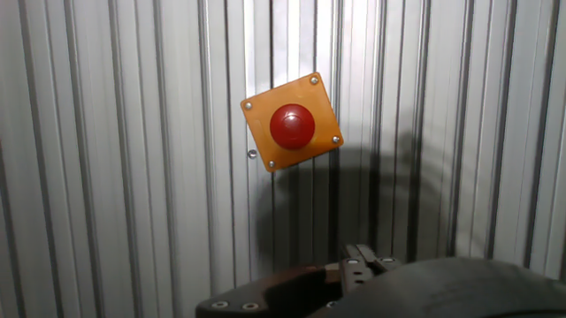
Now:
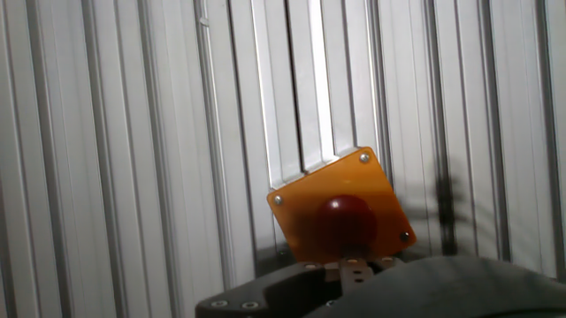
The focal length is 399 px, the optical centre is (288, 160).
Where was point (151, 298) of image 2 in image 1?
[148, 172]
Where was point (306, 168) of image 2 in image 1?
[274, 87]
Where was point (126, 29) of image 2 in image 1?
out of view
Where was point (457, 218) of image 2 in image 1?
[383, 138]
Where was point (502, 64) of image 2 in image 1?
[436, 21]
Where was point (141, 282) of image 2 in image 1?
[141, 160]
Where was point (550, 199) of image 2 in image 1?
[455, 131]
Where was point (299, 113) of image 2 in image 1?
[273, 42]
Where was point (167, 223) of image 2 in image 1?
[164, 117]
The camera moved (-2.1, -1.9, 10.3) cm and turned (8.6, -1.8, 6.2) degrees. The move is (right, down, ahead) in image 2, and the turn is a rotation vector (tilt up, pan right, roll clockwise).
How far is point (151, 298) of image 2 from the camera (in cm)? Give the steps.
Match in image 1: (148, 172)
Lens distortion: small
Without the rotation = (148, 172) rotated by (-8.6, 1.8, -6.2) degrees = (165, 247)
Disparity in y = 247 - 298 = -51 px
Pixels from centre = 247 - 160 = 87 px
Depth = (focal length * move down - pixels from centre * move ahead) / disparity = (399 * (-1.9) - 87 * 10.3) / (-51) = (-758.1 - 896.1) / (-51) = -1654.2 / (-51) = 32.4 cm
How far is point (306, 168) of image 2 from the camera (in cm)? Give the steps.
Match in image 1: (274, 87)
Lens distortion: small
Without the rotation = (274, 87) rotated by (-8.6, 1.8, -6.2) degrees = (282, 149)
Disparity in x = 282 - 306 = -24 px
Pixels from centre = 282 - 288 = -6 px
Depth = (focal length * move right - pixels from centre * move ahead) / disparity = (399 * (-2.1) - (-6) * 10.3) / (-24) = (-837.9 - (-61.8)) / (-24) = -776.1 / (-24) = 32.3 cm
